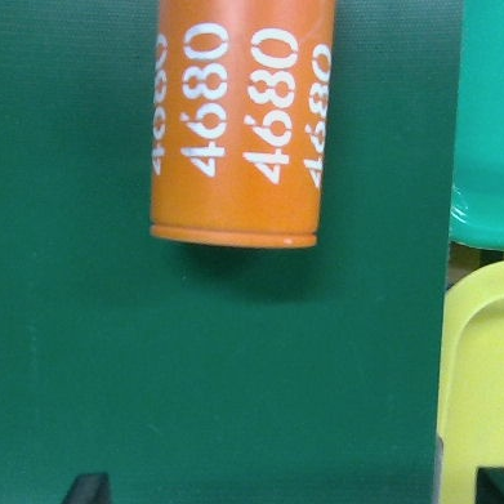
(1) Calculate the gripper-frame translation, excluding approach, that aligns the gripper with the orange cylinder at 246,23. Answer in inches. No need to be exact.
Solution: left by 0 inches / up by 5 inches
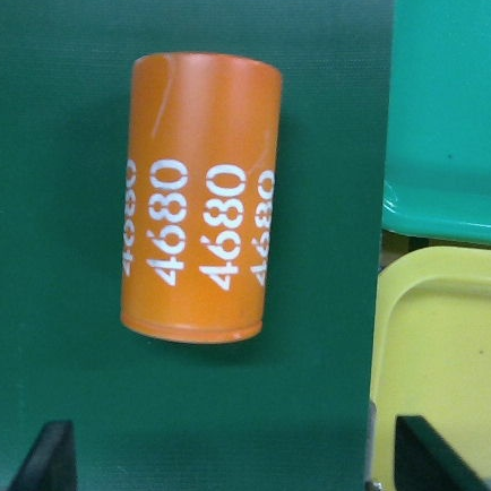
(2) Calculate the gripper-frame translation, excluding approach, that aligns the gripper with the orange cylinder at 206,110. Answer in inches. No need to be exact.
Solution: left by 0 inches / up by 4 inches
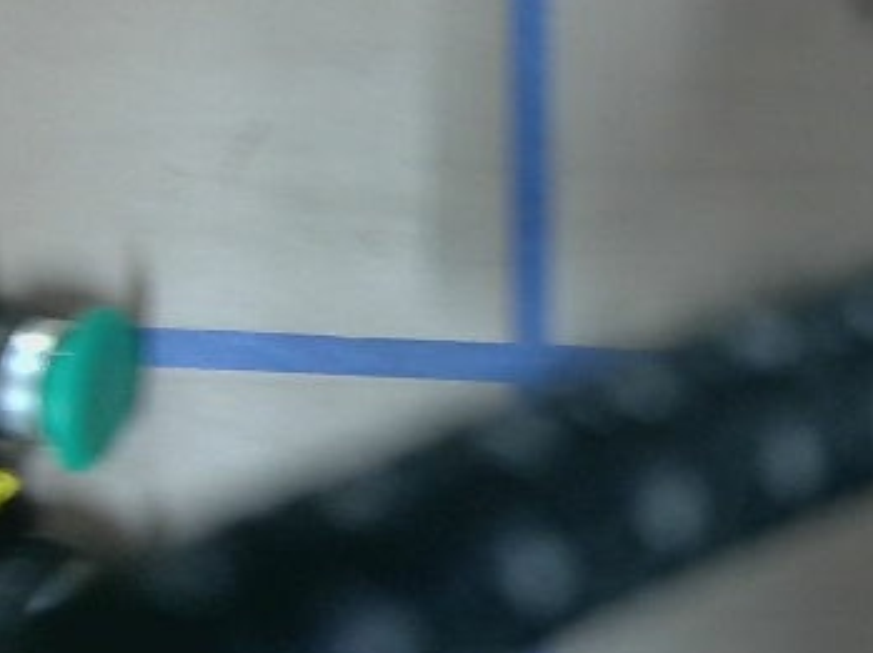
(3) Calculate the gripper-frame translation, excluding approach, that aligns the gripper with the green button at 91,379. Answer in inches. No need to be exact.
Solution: left by 5 inches / up by 0 inches
